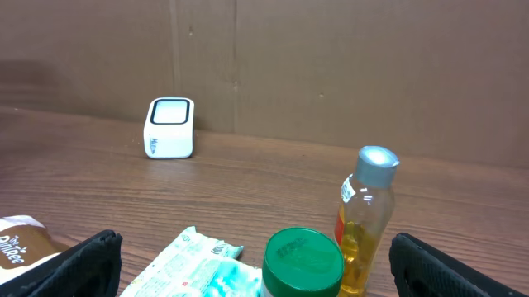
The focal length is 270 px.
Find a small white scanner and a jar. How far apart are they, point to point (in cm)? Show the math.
Small white scanner: pixel (168, 129), depth ≈ 50.2 cm
Jar: pixel (303, 260), depth ≈ 20.9 cm
Offset in the image plane ≈ 24.2 cm
Depth offset = 50.2 − 20.9 = 29.3 cm
Distance = √(offset in the image plane² + depth offset²) = √(24.2² + 29.3²) = 38.0 cm
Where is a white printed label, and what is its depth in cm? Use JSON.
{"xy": [348, 192], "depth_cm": 22.9}
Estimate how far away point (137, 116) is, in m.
0.686
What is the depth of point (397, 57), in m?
0.519
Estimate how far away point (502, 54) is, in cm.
48.6
